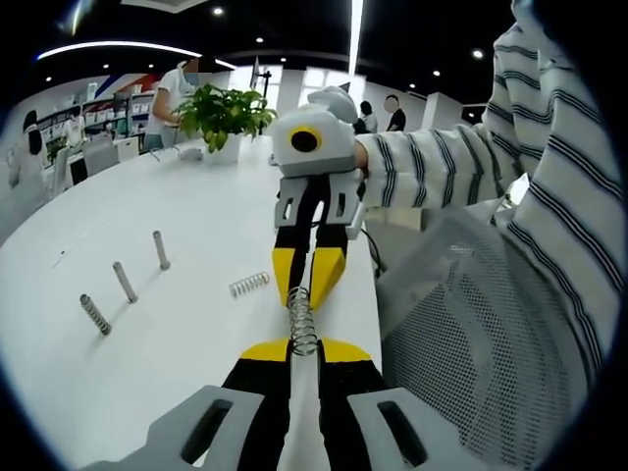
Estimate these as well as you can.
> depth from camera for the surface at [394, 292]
around 28.5 cm
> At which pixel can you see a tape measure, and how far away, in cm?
no tape measure visible
